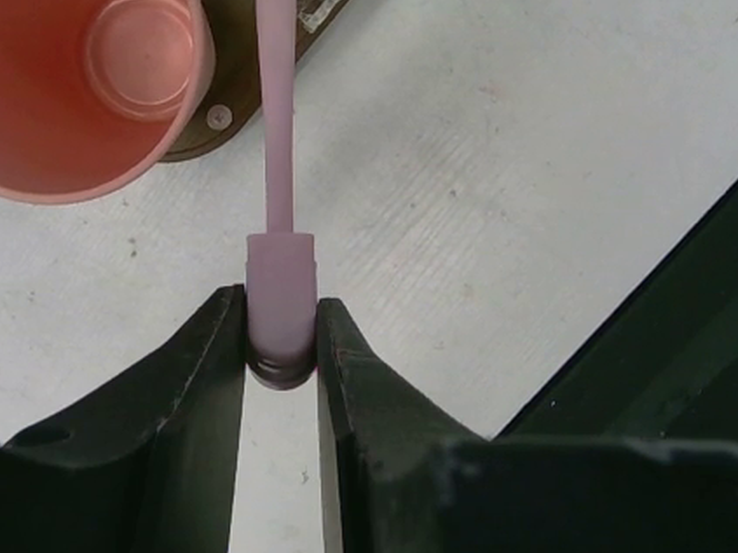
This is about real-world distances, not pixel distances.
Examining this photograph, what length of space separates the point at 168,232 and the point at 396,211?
0.116 metres

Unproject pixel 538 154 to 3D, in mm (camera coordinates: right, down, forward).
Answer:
(83, -61, 345)

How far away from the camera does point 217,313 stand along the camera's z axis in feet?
0.408

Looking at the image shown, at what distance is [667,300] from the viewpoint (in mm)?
372

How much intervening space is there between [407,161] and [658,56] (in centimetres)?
13.0

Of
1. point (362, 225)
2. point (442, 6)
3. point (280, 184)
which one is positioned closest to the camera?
point (280, 184)

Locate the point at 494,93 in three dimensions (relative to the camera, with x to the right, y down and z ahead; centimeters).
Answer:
(6.1, -8.9, 33.5)

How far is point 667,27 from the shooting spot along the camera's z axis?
333mm

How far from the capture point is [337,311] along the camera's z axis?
139 mm

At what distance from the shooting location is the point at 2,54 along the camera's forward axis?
0.219m

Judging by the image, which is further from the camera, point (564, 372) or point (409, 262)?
point (564, 372)

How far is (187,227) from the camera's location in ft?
1.115

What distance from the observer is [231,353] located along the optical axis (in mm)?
105

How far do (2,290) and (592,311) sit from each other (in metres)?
0.308

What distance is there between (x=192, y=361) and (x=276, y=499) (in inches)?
2.83

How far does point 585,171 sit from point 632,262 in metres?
0.055

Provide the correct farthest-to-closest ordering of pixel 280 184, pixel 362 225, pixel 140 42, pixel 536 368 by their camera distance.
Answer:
pixel 536 368 → pixel 362 225 → pixel 140 42 → pixel 280 184

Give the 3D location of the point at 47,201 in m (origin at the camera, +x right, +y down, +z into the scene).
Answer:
(-0.088, -0.020, 0.179)

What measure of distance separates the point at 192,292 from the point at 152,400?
0.271 metres

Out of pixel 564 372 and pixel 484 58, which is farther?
pixel 564 372

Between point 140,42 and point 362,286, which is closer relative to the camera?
point 140,42

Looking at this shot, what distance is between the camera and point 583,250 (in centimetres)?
36.2

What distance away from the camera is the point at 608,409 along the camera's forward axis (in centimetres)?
38.7
